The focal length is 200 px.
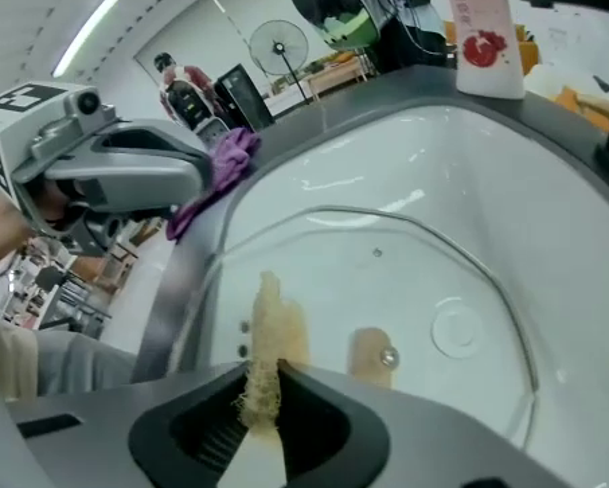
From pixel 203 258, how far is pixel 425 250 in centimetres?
25.1

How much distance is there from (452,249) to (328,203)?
16.0 cm

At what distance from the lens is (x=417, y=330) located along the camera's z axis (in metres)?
0.196

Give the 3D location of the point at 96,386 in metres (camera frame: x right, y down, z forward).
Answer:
(-0.336, 0.233, 0.177)

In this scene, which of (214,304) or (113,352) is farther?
(113,352)

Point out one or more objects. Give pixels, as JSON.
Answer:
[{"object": "glass pot lid", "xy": [416, 258]}]

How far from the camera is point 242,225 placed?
8.87 inches

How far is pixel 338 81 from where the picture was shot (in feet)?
9.928

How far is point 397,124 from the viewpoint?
23.7 cm

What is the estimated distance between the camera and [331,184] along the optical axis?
257 mm

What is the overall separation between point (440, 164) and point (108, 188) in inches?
12.28

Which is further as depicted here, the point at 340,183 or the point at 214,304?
the point at 340,183

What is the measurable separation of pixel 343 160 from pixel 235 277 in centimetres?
19.3

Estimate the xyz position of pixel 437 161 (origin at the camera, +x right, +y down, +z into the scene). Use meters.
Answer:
(0.162, -0.100, 0.225)

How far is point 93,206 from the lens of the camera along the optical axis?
0.080m

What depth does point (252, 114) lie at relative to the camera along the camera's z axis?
215.8 centimetres

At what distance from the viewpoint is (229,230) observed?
212 millimetres

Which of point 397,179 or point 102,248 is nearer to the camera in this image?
point 102,248
